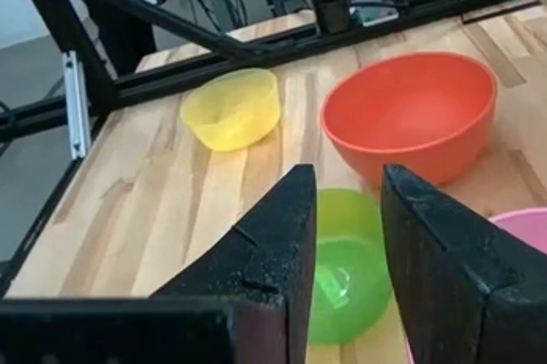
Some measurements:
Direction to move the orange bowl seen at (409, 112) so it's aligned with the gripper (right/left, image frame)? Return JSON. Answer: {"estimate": "left"}
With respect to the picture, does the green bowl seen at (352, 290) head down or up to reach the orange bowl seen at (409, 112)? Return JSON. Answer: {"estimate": "up"}
